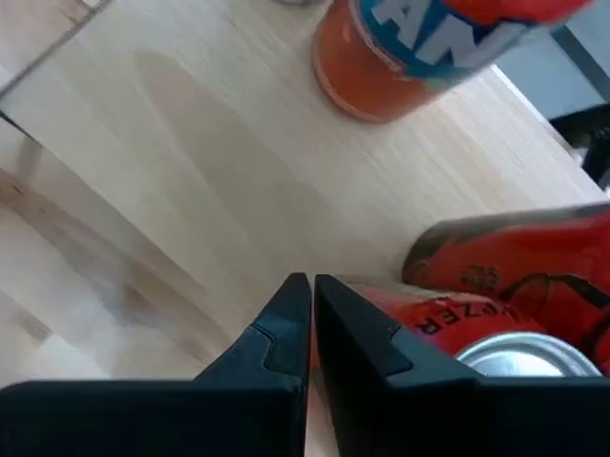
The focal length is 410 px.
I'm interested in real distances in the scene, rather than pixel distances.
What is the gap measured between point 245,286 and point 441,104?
0.14m

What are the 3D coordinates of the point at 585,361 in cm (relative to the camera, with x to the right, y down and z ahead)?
(6.8, 3.2, 10.4)

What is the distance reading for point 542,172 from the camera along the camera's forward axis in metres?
0.25

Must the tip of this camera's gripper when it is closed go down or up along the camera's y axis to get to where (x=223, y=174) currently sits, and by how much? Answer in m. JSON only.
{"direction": "up", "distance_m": 0.043}

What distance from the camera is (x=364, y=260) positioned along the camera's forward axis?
0.697 ft

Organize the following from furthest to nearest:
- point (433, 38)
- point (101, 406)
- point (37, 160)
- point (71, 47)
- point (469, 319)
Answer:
1. point (37, 160)
2. point (71, 47)
3. point (433, 38)
4. point (469, 319)
5. point (101, 406)

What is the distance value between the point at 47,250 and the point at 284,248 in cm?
12.8

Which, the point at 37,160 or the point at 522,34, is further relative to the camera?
the point at 37,160

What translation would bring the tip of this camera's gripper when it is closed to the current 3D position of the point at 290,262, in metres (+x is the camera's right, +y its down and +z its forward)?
(-0.011, -0.001, 0.093)

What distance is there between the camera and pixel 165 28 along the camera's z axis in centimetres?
19.1

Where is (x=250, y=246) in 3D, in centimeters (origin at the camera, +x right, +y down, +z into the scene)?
(-2.6, 0.9, 19.8)

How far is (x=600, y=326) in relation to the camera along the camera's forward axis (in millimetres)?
112

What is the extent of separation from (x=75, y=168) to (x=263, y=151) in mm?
86

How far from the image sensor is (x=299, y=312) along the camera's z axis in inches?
3.17

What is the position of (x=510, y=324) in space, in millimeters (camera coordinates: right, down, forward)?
(51, 24, 106)

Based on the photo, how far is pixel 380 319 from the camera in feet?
0.26

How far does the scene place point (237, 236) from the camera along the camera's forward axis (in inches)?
7.73

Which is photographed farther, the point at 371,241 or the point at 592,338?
the point at 371,241

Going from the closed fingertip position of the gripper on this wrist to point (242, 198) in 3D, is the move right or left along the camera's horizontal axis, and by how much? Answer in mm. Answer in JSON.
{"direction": "left", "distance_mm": 34}

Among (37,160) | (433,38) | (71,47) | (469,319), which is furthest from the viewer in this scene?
(37,160)

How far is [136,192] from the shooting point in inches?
7.29

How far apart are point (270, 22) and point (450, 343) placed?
17.6 cm

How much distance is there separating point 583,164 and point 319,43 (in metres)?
0.21

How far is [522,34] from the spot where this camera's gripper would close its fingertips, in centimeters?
9.5

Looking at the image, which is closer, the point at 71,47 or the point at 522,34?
the point at 522,34

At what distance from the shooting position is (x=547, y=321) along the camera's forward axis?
4.94 inches
